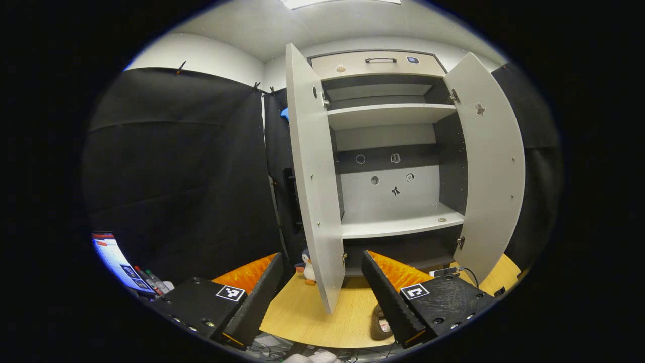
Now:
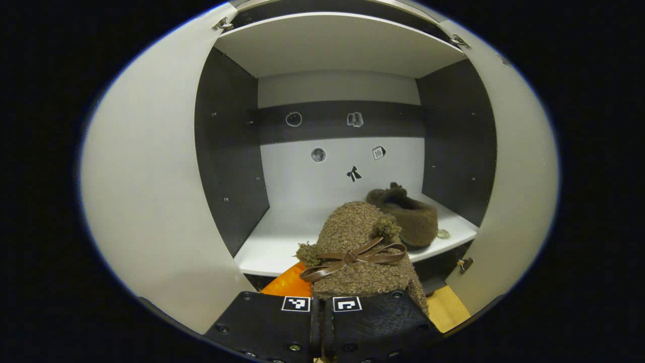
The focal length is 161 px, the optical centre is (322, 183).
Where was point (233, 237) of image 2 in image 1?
hidden
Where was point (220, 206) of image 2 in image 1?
hidden
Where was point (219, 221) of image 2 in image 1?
hidden
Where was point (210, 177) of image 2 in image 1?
hidden
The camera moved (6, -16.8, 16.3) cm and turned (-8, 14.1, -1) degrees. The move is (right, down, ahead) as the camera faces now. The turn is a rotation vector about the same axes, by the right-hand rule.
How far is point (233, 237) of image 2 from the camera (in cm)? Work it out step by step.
In image 1: hidden, so can't triangulate
Estimated depth ≈ 23.5 cm
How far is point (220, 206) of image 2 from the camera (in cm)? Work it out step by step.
In image 1: hidden, so can't triangulate
Estimated depth ≈ 21.6 cm
